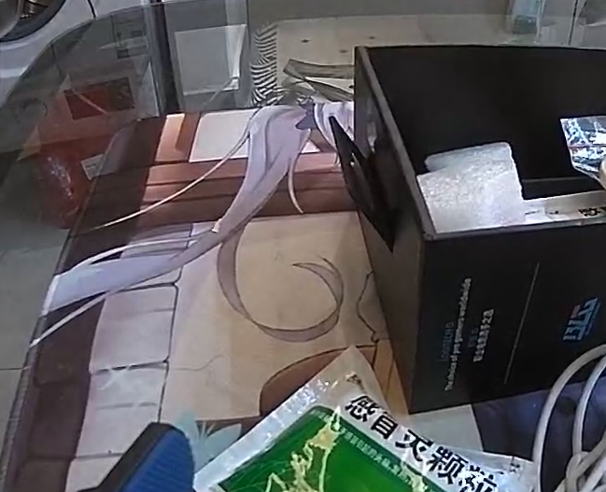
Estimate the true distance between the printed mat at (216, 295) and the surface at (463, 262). 11.7 centimeters
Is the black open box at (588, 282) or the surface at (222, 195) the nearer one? the black open box at (588, 282)
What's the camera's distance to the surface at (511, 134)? 24.1 centimeters
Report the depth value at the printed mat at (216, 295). 22.3 centimeters
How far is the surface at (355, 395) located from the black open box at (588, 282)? 7.7 centimeters
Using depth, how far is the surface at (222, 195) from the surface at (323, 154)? 5.8 centimeters
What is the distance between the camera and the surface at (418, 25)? 49.5 centimeters
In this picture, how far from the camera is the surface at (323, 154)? 29.3 centimeters
